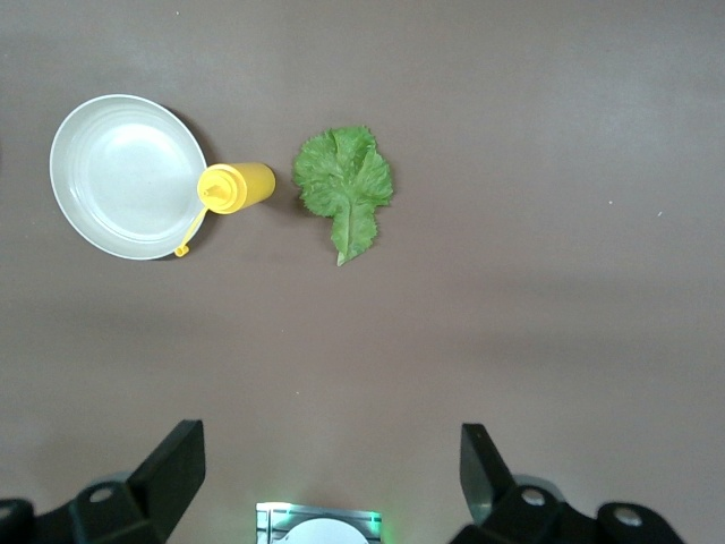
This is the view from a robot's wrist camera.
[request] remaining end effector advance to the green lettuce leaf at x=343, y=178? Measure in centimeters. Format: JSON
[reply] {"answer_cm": 38.6}
